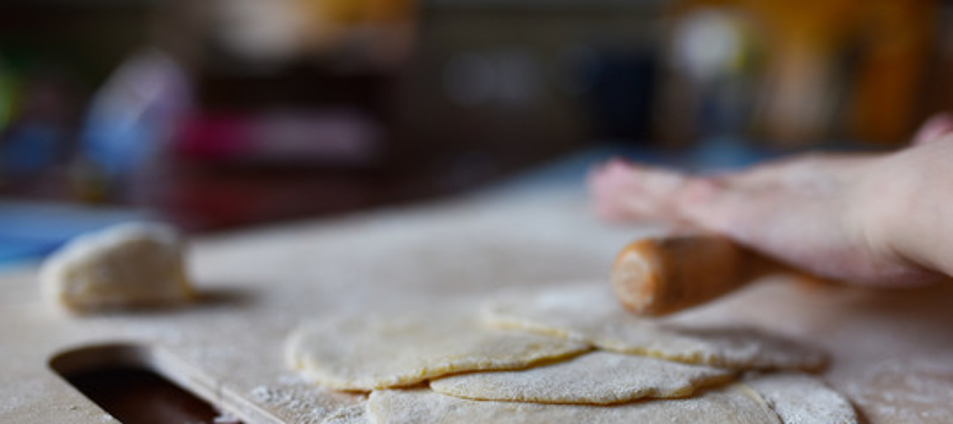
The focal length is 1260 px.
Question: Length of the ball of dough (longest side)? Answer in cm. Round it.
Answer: approximately 5 cm

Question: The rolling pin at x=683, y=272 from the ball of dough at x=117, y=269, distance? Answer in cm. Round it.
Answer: approximately 21 cm

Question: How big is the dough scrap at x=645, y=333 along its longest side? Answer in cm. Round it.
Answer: approximately 11 cm

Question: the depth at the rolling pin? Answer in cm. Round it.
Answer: approximately 41 cm

